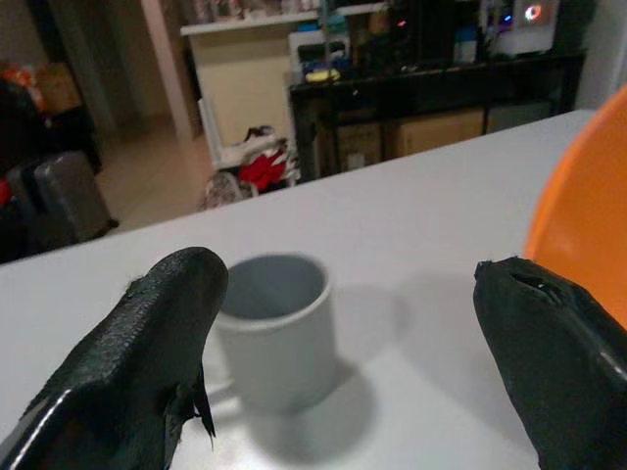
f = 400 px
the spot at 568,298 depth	7.0 cm
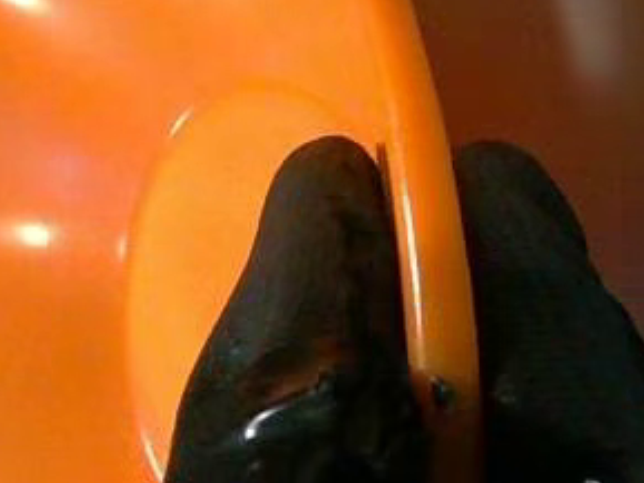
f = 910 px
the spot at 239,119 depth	16.6 cm
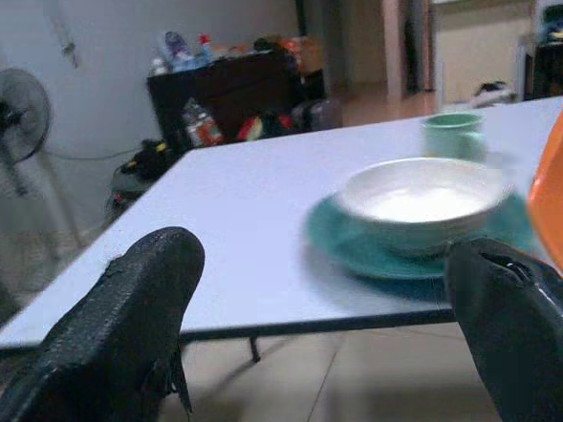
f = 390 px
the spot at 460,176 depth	40.8 cm
